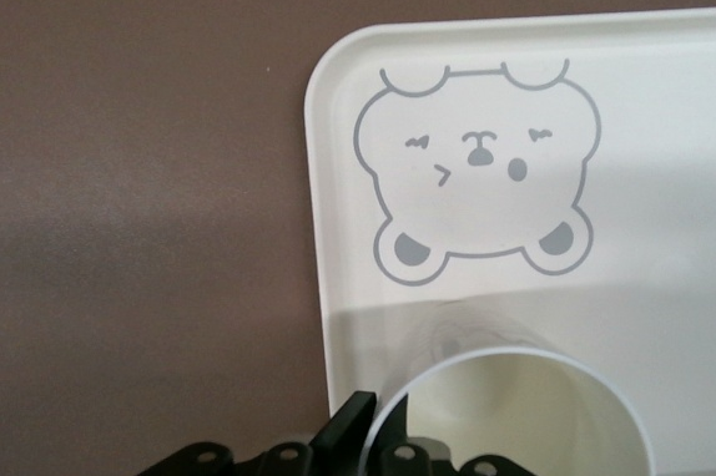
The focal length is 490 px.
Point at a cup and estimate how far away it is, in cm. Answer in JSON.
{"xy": [487, 386], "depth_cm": 20.9}
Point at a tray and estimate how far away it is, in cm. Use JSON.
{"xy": [583, 177], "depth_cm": 20.5}
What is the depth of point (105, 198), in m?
0.202
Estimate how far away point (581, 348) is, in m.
0.212
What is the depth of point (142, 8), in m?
0.195
